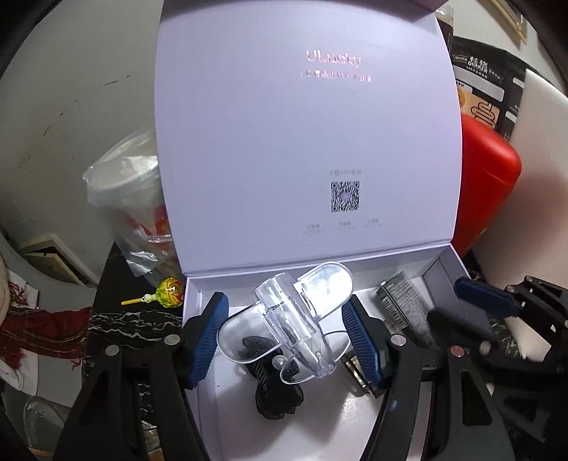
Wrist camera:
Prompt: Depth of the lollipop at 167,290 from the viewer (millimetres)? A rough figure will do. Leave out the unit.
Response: 172

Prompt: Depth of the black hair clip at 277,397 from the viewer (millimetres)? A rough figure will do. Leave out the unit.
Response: 111

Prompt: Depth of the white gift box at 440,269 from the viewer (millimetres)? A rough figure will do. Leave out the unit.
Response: 167

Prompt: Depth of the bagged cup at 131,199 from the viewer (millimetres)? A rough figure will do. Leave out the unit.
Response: 116

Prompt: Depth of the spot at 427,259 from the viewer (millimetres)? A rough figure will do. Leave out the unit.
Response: 168

